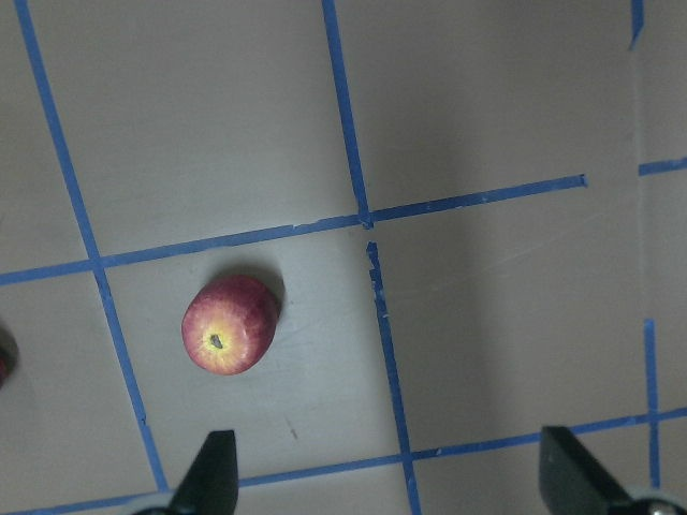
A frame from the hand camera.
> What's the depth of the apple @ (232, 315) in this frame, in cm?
I'd say 38.4 cm.
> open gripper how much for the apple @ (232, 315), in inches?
Something like 2.8 in.
